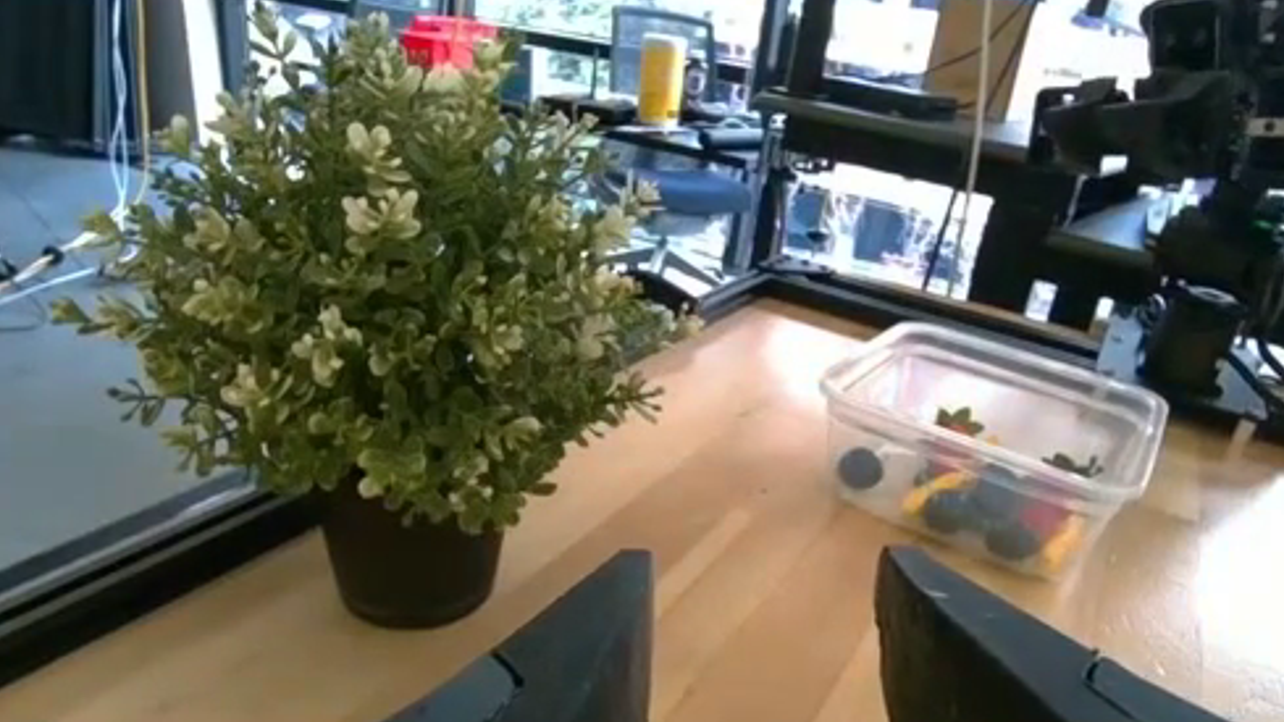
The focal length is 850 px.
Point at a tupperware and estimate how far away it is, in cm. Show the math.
Pixel: (993, 450)
Edges: (821, 393), (1135, 498)
Size in the image = √((1135 − 821)² + (498 − 393)²) = 331 px
Real size ≈ 16.0 cm
Depth = focal length × real size / size in the image = 850 × 16.0 / 331 = 41.1 cm
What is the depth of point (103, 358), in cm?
259.2
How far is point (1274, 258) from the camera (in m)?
0.606
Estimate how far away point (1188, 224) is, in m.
0.638
